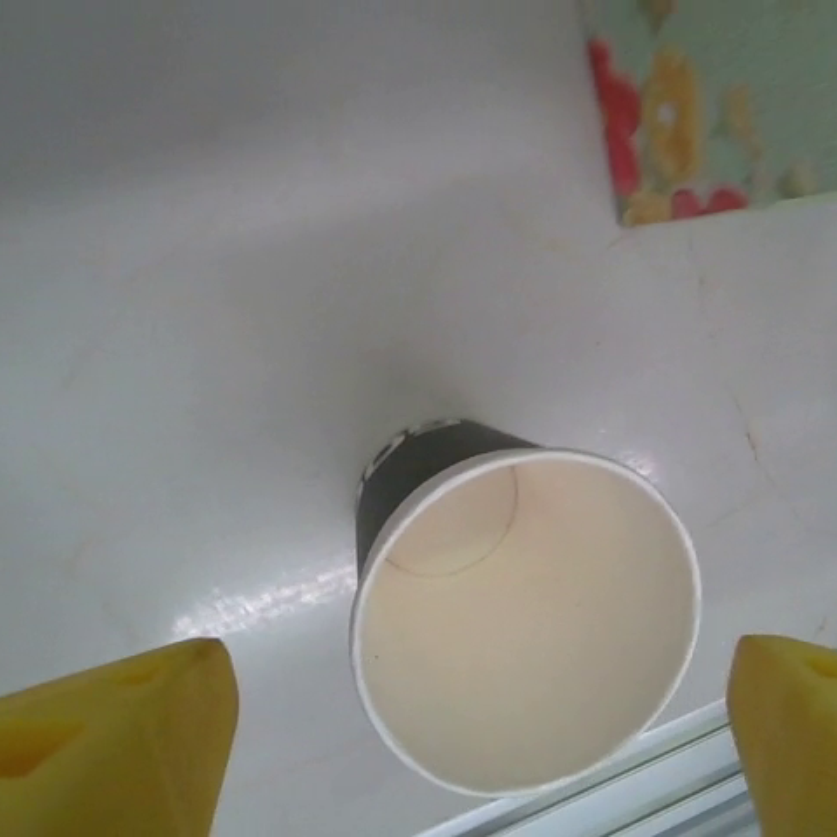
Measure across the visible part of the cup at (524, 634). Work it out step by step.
True size ≈ 8.7 cm
Edges: (517, 793), (533, 445)
Size in the image = sqrt((533 - 517)^2 + (793 - 445)^2) = 348 px
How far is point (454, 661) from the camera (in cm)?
21.4
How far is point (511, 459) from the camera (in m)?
0.157
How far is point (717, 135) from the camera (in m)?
0.194
